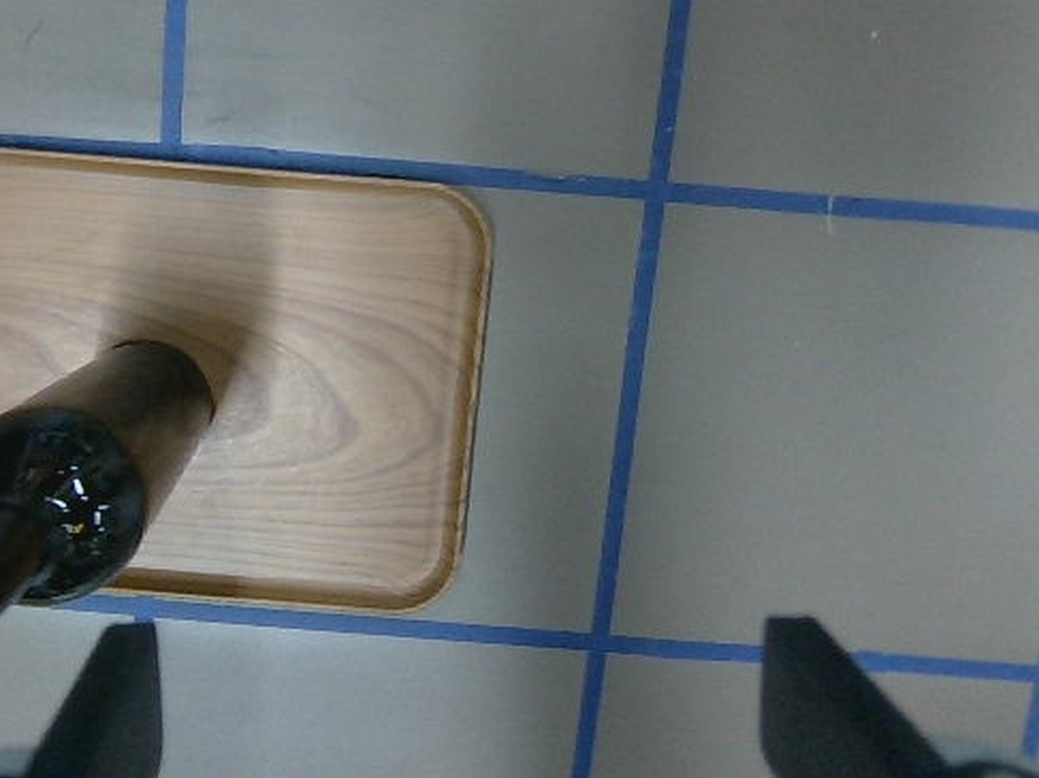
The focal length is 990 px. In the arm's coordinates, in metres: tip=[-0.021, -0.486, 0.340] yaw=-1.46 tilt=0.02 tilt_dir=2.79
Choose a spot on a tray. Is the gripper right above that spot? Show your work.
Tray: at (325, 297)
Where the gripper would land: (409, 317)
Offset right in the image: about -0.042 m
Offset up in the image: about 0.011 m
Image right, in the arm's axes = (cos(yaw), sin(yaw)) = (cos(-1.46), sin(-1.46)) = (0.111, -0.994)
Image up, in the arm's axes = (-sin(yaw), cos(yaw)) = (0.994, 0.111)
Move = offset right * image right + offset up * image up = -0.042 * (0.111, -0.994) + 0.011 * (0.994, 0.111) = (0.006, 0.043) m
Goal = tip + move = (-0.021, -0.486) + (0.006, 0.043) = (-0.015, -0.443) m
Distance to move = sqrt(0.006^2 + 0.043^2) = 0.043 m
Lined up (within 0.02 m)? 0.043 >= 0.02, so no
